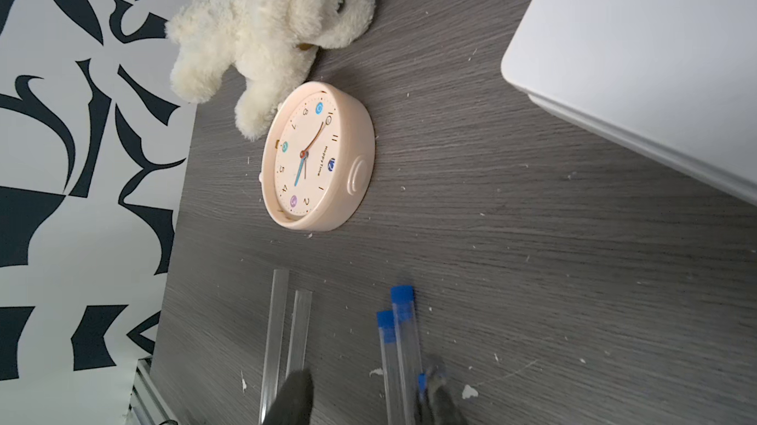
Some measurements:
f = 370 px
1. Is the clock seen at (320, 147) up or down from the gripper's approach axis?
You'd move down.
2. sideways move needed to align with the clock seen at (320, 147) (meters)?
My estimate is 0.050 meters left.
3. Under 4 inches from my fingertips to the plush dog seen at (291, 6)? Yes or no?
no
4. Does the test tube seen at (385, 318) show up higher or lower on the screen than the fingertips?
In the shot, the test tube seen at (385, 318) appears higher than the fingertips.
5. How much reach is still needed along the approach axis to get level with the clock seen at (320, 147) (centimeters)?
22.4 centimeters or so.
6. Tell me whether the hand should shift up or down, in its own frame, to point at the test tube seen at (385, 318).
Move the gripper down.
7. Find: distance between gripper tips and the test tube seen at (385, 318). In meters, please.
About 0.159 meters straight-line.
